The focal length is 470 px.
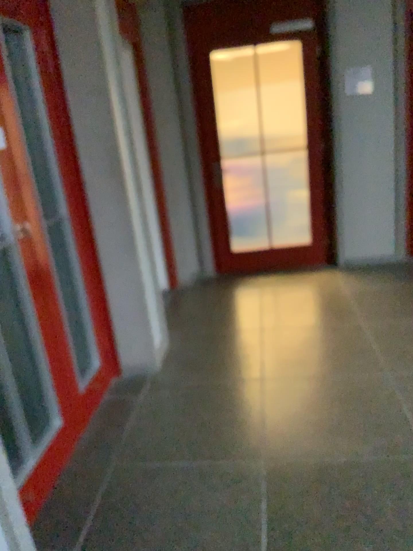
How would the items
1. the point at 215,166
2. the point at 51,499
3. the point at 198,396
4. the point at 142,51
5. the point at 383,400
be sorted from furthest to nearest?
the point at 215,166 > the point at 142,51 > the point at 198,396 > the point at 383,400 > the point at 51,499

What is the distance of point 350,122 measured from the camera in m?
4.07

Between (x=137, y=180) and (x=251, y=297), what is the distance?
5.24ft

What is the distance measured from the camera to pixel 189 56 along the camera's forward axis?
4.08m

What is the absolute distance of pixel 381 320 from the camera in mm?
3215

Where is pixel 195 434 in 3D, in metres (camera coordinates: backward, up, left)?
(-2.28, -0.80, 0.05)

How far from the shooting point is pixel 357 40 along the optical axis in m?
3.88

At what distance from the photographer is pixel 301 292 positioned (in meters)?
3.92

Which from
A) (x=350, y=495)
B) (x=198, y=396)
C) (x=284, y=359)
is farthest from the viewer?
(x=284, y=359)

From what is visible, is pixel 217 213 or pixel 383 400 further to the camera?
pixel 217 213

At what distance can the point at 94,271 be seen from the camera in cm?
270

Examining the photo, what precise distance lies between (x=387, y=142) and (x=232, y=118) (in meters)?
1.37

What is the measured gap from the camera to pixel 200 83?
13.6ft

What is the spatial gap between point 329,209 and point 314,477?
2933 mm

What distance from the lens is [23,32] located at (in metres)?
2.14

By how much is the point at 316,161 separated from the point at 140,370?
2.51m

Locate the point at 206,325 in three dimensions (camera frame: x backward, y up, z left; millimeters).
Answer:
(-3498, -413, -7)

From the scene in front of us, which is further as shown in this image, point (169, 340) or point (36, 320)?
point (169, 340)

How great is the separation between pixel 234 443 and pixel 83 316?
1052 millimetres

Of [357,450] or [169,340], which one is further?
[169,340]

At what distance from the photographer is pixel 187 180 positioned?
14.4 feet

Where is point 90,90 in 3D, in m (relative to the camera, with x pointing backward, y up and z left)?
(-2.46, 0.93, 0.60)

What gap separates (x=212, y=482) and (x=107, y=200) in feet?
5.05
